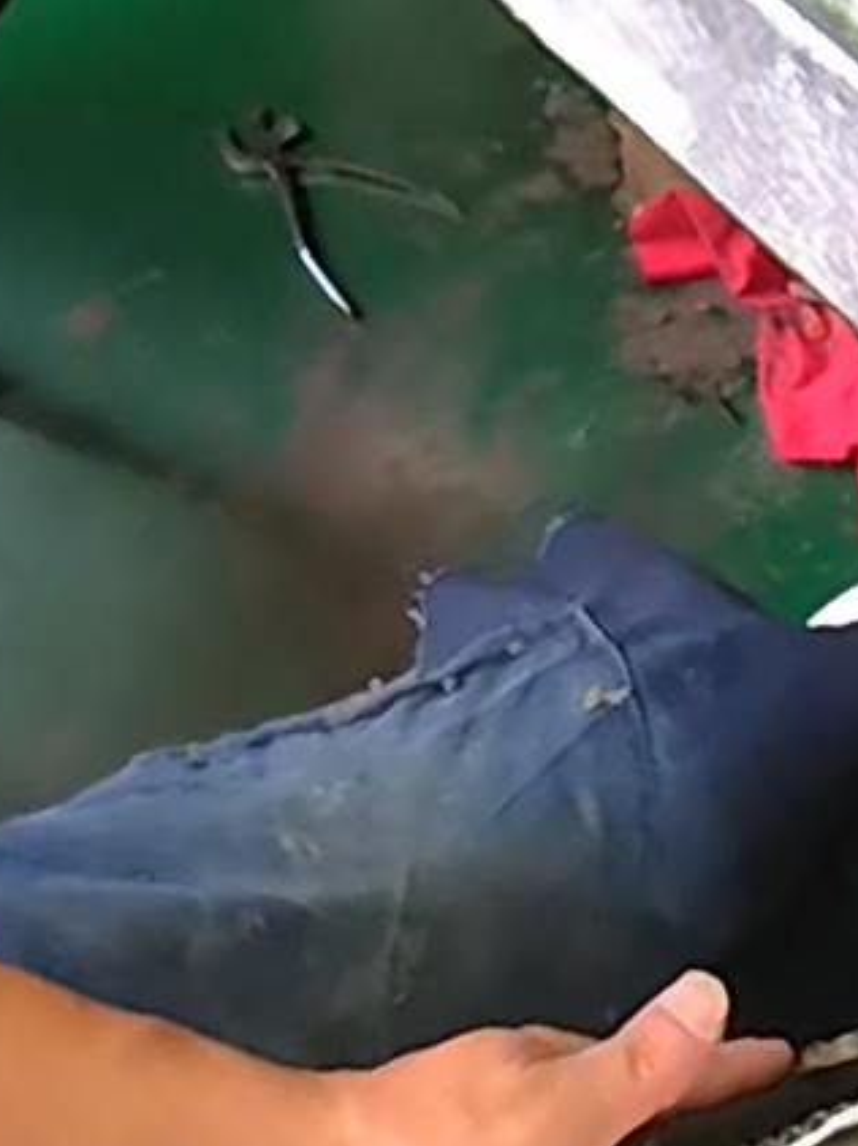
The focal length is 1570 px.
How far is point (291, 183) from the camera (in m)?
1.154
